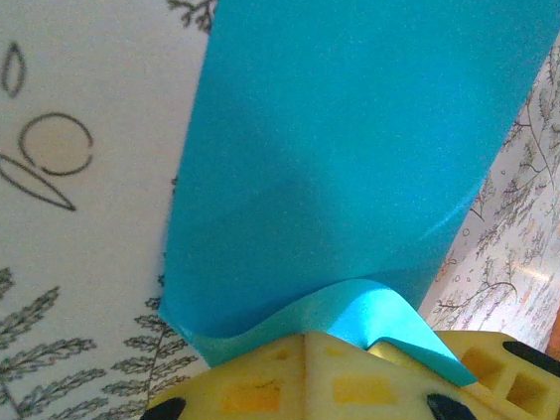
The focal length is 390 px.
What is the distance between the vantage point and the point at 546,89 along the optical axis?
0.456 feet

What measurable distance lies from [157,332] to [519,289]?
250mm

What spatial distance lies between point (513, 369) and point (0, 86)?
12.3 cm

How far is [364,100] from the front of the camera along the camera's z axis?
0.072 metres

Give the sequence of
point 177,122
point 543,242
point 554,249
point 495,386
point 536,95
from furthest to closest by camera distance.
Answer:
point 554,249, point 543,242, point 536,95, point 495,386, point 177,122

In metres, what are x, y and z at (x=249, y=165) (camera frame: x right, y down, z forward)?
(-0.005, -0.007, 0.063)

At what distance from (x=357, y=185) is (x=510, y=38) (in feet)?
0.197

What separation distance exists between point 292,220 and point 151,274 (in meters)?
0.027

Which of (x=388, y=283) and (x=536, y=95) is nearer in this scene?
(x=388, y=283)

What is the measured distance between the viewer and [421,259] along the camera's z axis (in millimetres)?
113

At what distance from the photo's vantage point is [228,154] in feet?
0.196

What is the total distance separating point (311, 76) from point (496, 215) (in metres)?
0.128

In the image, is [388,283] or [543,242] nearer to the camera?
[388,283]

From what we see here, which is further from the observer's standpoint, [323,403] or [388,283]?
[388,283]

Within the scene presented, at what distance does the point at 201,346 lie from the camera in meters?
0.072

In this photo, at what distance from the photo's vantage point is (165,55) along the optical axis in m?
0.049

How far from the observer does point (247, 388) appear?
69mm

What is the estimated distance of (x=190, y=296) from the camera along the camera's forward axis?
65 millimetres

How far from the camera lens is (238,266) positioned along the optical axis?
69 millimetres

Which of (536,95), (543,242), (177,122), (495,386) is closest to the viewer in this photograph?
(177,122)

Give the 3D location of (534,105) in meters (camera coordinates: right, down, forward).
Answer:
(0.094, -0.039, 0.137)

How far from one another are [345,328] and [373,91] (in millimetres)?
61

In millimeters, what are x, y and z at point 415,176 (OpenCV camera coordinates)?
(33, -8, 93)
